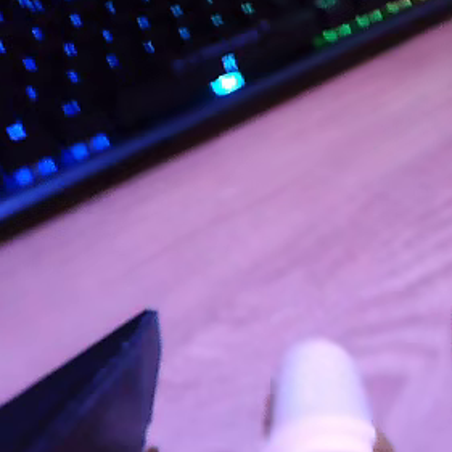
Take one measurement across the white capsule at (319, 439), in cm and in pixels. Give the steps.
Real span ~ 2.8 cm
Opposite edges: (263, 431), (373, 447)
Span in the image = sqrt((373 - 263)**2 + (447 - 431)**2) = 111 px
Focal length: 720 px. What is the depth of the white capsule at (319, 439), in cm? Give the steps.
Depth = focal length * real span / span in the image = 720 * 2.8 / 111 = 18.2 cm
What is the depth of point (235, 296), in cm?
25.9
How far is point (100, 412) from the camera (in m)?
0.098
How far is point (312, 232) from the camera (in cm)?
28.5
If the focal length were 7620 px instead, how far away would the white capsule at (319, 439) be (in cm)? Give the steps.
Depth = focal length * real span / span in the image = 7620 * 2.8 / 111 = 192.2 cm
